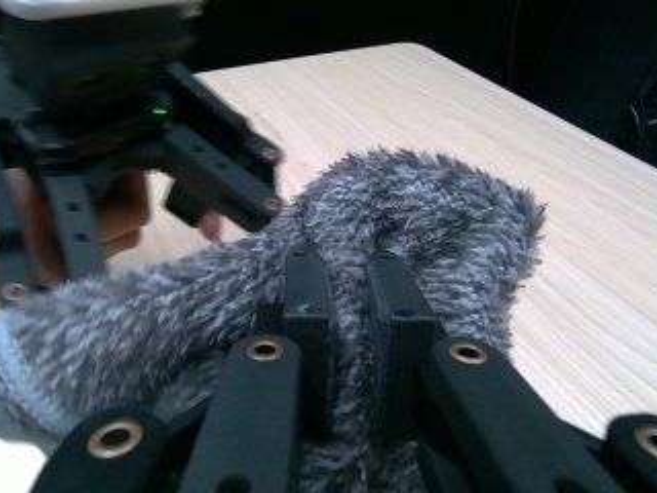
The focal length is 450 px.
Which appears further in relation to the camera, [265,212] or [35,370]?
[265,212]

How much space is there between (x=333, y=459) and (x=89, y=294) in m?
0.053

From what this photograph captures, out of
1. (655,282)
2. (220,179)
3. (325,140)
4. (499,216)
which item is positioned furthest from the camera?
(325,140)

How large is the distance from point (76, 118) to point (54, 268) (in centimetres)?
5.1

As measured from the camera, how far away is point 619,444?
0.191 ft

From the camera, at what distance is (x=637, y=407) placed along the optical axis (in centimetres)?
25.8

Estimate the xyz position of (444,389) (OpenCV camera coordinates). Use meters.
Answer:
(0.016, 0.020, 0.065)

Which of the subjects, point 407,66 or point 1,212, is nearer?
point 1,212

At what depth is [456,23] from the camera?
1355 mm

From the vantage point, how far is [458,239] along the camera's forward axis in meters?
0.097

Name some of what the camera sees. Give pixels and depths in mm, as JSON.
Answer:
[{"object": "sock", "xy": [393, 237], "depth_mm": 97}]

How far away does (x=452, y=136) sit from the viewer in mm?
466

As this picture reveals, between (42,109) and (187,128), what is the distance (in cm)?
5.3

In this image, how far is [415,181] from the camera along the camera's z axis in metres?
0.099

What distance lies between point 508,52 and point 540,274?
1395mm

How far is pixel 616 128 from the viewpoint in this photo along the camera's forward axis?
153.6 centimetres

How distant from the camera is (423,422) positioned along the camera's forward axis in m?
0.073

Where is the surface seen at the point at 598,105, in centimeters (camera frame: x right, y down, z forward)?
(86.4, -45.2, 149.4)
